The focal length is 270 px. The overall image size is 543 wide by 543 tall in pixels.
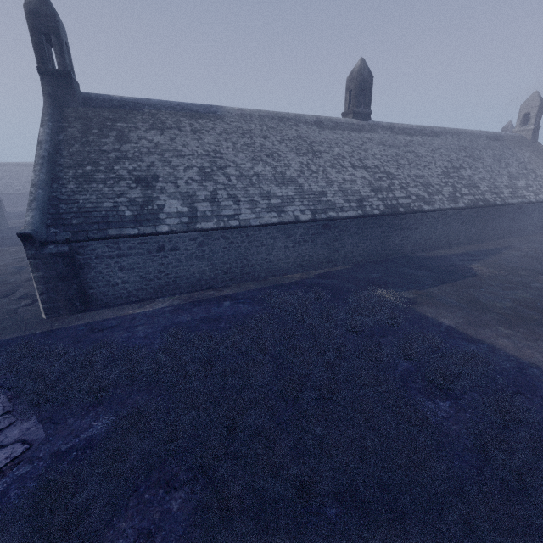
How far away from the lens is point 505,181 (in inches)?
885

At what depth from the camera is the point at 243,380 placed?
21.6 ft

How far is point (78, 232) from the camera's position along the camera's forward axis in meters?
10.1

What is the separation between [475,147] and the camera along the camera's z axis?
24.5 meters

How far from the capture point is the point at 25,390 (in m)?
6.42

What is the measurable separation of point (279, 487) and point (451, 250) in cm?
1978

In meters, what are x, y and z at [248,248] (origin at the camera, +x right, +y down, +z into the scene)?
(-1.12, -1.12, 13.08)

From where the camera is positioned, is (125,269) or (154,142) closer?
(125,269)

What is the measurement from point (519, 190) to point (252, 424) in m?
28.6

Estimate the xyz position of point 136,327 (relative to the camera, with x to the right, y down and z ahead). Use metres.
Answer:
(-4.74, 1.95, 9.52)

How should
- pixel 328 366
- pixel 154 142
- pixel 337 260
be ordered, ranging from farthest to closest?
pixel 337 260 > pixel 154 142 > pixel 328 366

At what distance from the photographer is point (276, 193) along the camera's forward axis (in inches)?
556

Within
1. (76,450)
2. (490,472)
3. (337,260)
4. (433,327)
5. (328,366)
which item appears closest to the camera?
(490,472)

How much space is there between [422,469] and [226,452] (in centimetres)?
337

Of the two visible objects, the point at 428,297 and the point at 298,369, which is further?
the point at 428,297

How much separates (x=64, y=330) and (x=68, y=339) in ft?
2.66

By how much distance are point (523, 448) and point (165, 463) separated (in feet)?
21.4

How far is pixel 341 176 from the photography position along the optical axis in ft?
53.9

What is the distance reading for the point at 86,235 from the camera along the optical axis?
1012 centimetres

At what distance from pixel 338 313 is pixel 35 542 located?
28.7ft

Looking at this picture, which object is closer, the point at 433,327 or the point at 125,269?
the point at 433,327

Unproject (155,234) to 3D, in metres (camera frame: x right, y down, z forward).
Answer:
(-4.71, -1.50, 11.05)

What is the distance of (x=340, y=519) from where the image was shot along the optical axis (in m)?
3.91
